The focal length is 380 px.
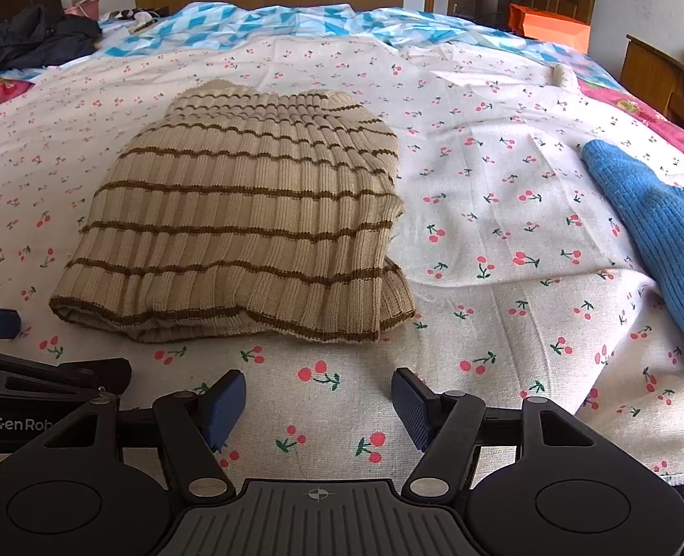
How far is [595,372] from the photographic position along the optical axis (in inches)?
6.43

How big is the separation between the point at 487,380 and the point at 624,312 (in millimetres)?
108

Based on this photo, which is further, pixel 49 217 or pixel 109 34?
pixel 109 34

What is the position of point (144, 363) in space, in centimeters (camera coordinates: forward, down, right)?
(16.9, 4.3, -9.9)

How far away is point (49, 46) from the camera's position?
1.887 feet

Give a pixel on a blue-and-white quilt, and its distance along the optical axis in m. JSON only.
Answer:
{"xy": [294, 22], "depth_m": 0.698}

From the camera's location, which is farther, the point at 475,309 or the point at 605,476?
the point at 475,309

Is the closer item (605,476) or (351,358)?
(605,476)

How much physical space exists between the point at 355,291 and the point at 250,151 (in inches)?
4.37

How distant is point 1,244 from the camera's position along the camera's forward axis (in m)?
0.22

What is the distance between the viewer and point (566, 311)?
182 mm

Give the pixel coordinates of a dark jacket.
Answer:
[20, 40]

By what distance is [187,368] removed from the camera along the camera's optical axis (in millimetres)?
167

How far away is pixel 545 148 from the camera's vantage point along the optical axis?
12.03 inches

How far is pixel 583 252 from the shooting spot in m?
0.22

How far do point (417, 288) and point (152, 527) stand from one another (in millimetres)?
193

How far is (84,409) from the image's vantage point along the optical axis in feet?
0.23

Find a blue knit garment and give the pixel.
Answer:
(663, 245)

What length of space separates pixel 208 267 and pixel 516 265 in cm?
18.1

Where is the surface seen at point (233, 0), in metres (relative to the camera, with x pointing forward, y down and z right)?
(1.757, -1.679, -0.622)
